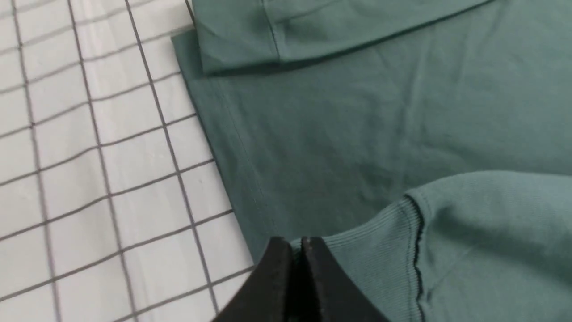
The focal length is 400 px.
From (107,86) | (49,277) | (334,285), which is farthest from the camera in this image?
(107,86)

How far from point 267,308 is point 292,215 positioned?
192mm

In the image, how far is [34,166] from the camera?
0.995ft

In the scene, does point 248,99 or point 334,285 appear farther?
point 248,99

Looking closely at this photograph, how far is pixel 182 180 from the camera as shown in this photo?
28.9 centimetres

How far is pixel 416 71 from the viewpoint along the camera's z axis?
303mm

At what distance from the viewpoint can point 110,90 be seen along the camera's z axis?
0.326 m

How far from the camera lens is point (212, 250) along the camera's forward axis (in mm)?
267

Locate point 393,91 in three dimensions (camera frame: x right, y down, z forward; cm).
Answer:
(7.8, -5.5, 29.8)

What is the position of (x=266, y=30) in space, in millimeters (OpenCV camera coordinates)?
(-18, -110, 327)

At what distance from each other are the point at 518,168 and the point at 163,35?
292 mm

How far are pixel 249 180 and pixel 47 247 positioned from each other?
14.4 cm

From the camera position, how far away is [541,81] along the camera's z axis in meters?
0.292

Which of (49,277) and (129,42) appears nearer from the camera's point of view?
(49,277)

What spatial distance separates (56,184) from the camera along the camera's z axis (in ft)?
0.970

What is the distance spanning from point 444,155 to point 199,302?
18.8 cm

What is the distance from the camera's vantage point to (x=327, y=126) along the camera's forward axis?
29.3cm

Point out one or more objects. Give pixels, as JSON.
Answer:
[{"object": "ribbed cuff", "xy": [380, 250]}]
